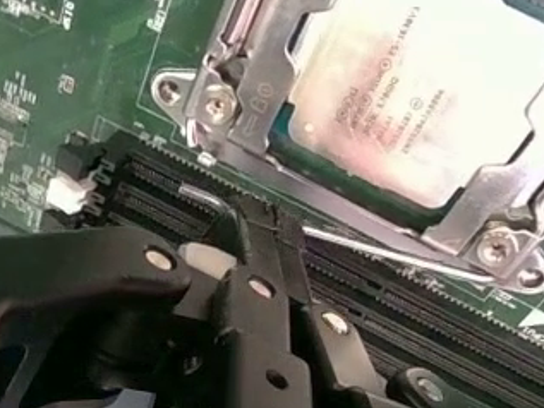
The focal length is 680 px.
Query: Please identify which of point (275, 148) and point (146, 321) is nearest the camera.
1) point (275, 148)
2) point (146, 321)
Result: 2
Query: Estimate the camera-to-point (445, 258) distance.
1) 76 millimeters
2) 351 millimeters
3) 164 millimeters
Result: 3
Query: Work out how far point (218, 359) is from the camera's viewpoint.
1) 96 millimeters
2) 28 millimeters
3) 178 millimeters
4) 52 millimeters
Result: 1
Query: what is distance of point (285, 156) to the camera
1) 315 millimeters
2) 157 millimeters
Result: 2
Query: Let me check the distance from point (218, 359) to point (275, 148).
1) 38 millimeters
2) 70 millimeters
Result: 2
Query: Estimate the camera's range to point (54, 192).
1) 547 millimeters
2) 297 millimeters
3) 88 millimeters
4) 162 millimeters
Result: 4
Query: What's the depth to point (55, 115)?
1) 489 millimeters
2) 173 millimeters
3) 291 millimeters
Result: 2
